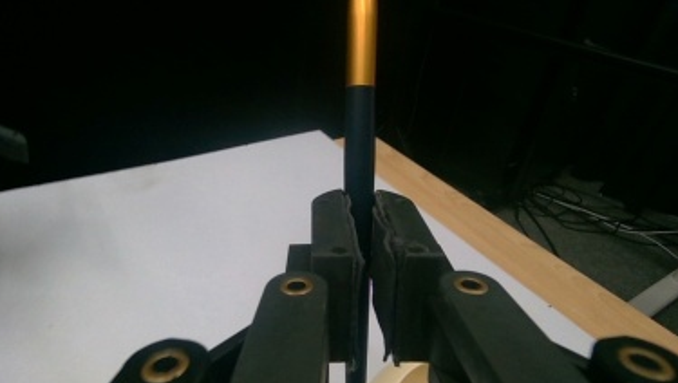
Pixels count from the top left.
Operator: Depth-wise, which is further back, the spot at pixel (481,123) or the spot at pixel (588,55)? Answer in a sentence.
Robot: In terms of distance to the camera, between the spot at pixel (481,123) and the spot at pixel (588,55) the larger belongs to the spot at pixel (481,123).
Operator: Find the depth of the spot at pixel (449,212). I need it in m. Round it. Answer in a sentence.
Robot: The z-distance from the camera to the spot at pixel (449,212) is 0.51 m.
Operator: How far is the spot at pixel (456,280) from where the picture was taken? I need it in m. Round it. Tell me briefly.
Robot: The spot at pixel (456,280) sits 0.07 m from the camera.
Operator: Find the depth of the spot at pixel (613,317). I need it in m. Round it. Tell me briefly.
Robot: The depth of the spot at pixel (613,317) is 0.39 m.
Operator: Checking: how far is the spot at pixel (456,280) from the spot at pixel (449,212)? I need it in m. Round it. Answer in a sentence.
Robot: Measured point to point, the spot at pixel (456,280) and the spot at pixel (449,212) are 0.45 m apart.
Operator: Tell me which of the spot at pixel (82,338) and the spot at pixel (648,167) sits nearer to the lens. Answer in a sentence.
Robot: The nearer to the camera, of the spot at pixel (82,338) and the spot at pixel (648,167), is the spot at pixel (82,338).
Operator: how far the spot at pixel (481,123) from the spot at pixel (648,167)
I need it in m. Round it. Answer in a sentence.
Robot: The distance of the spot at pixel (481,123) from the spot at pixel (648,167) is about 0.84 m.
